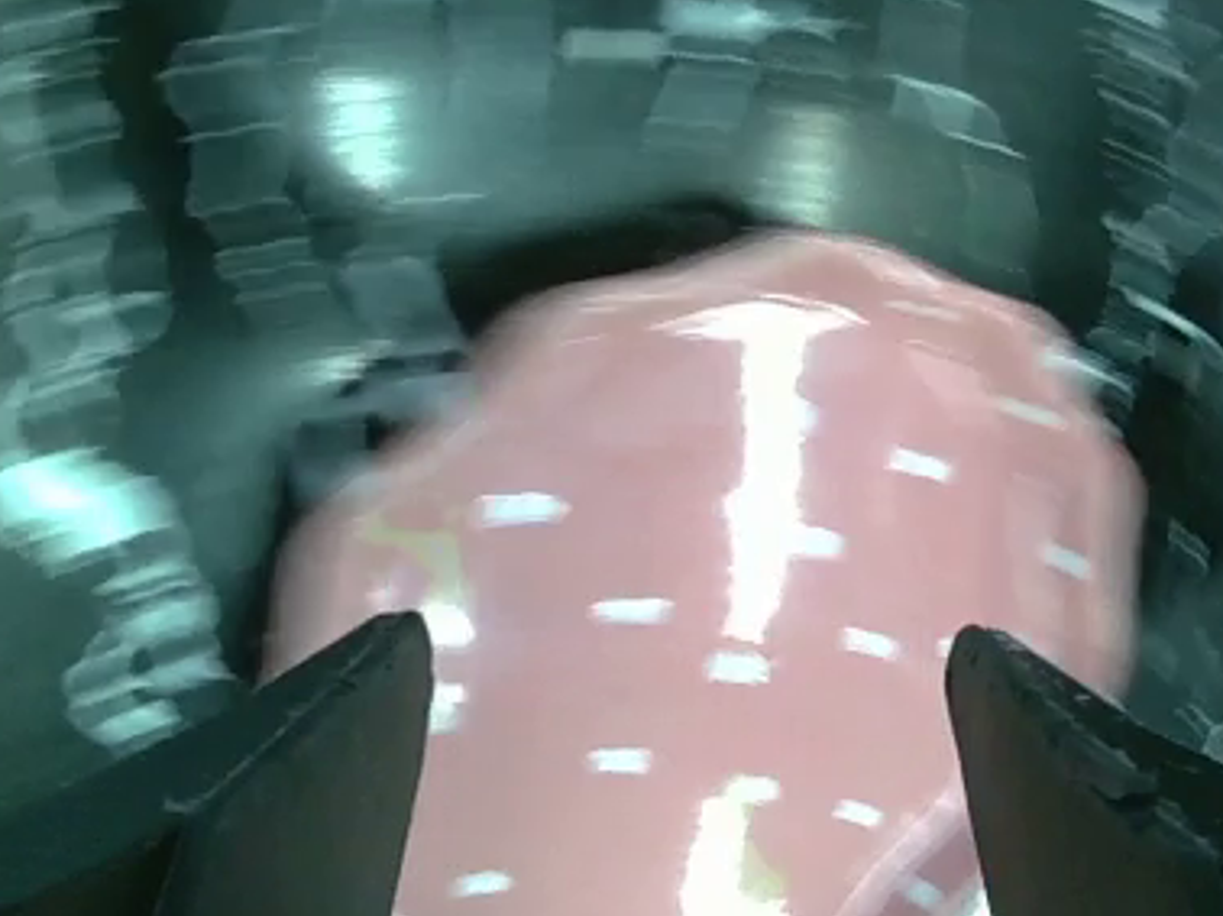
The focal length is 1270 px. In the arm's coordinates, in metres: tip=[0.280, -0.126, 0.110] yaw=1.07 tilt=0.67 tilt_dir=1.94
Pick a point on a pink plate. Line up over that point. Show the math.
Pink plate: pixel (719, 506)
Where the gripper would land: (446, 410)
Error right in the image ~ 0.052 m
Error up in the image ~ -0.025 m
Image right, in the arm's axes = (cos(yaw), sin(yaw)) = (cos(1.07), sin(1.07)) = (0.480, 0.877)
Image up, in the arm's axes = (-sin(yaw), cos(yaw)) = (-0.877, 0.480)
Move = error right * image right + error up * image up = 0.052 * (0.480, 0.877) + (-0.025) * (-0.877, 0.480) = (0.047, 0.034) m
Goal = tip + move = (0.280, -0.126) + (0.047, 0.034) = (0.327, -0.092) m
Distance to move = sqrt(0.047**2 + 0.034**2) = 0.058 m
Already lined up (within 0.02 m)? 0.058 >= 0.02, so no
